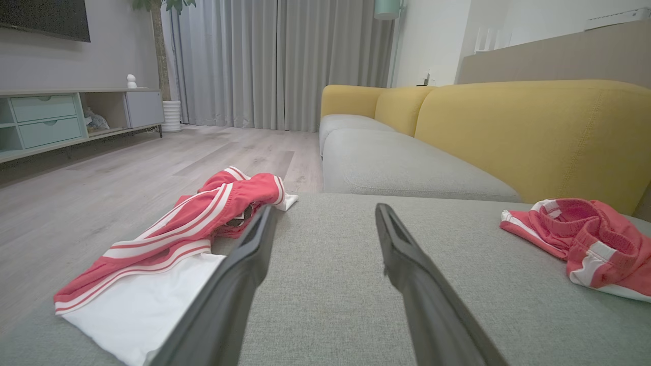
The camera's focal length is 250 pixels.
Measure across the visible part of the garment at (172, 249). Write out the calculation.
True size ≈ 25.5 cm
Edge pixels: (91, 337), (243, 174)
Size in the image = √((243 − 91)² + (337 − 174)²) = 223 px
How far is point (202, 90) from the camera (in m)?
3.52
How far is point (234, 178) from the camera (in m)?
0.38
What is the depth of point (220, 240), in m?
0.33
